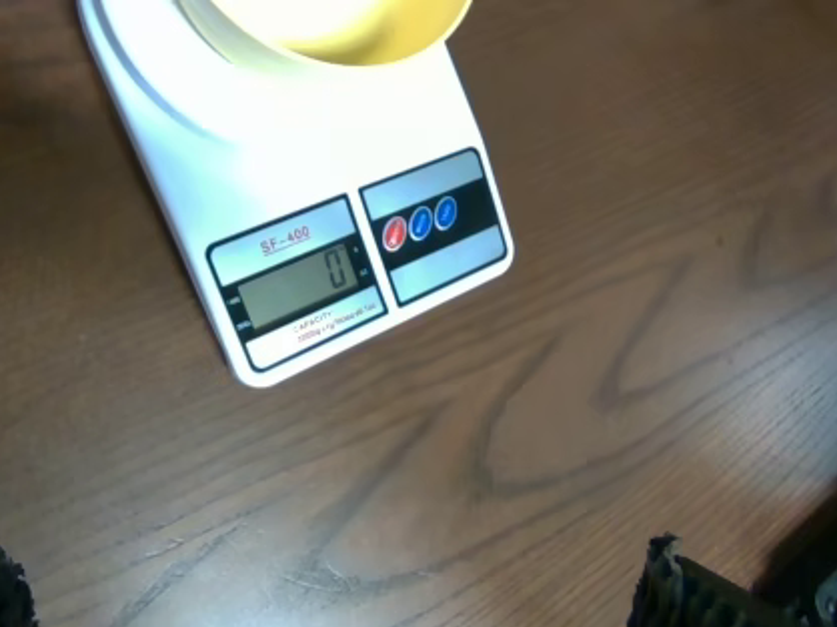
How far left/right must the TCP travel to sit in line with the scale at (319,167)?
0.3 inches left.
How far off is the pale yellow bowl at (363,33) from the fingertips in each gripper direction?
0.4 inches right, 3.0 inches up, 8.7 inches forward.
From where this photo was taken, how far away is the scale?
10.7 inches.
Tell me whether the scale is above or below the gripper axis in the wrist view, and how far.
1.0 inches up.
